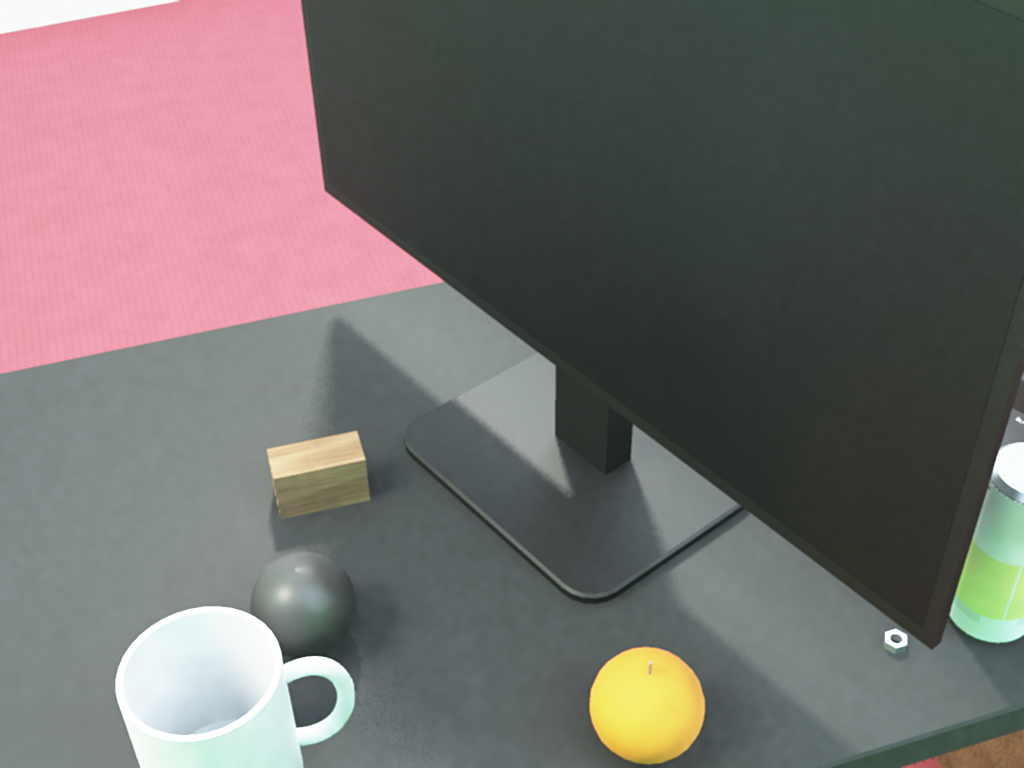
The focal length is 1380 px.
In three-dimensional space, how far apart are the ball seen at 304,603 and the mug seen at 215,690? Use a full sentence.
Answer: Going straight from the ball seen at 304,603 to the mug seen at 215,690 covers 73mm.
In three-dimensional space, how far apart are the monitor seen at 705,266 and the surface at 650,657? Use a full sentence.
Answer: Going straight from the monitor seen at 705,266 to the surface at 650,657 covers 229mm.
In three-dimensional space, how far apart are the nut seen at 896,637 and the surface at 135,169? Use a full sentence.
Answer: Going straight from the nut seen at 896,637 to the surface at 135,169 covers 2378mm.
